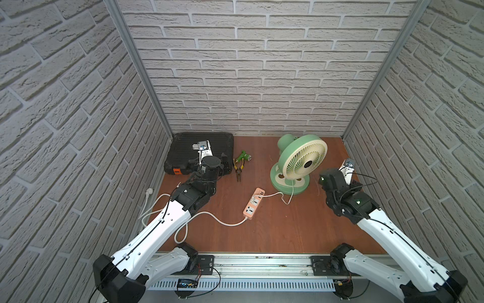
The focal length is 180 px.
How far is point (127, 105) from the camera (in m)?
0.822
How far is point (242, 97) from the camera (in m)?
1.043
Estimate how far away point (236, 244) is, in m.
0.812
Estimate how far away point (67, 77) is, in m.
0.535
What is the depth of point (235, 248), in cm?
80.6
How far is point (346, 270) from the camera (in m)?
0.644
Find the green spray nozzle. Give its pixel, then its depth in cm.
(243, 154), 109.2 cm
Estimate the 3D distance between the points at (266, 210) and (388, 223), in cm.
52.4
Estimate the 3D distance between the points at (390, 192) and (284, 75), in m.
0.768
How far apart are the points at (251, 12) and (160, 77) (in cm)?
55.0
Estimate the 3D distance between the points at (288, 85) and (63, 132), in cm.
93.4
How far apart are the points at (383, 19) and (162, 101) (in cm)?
113.3
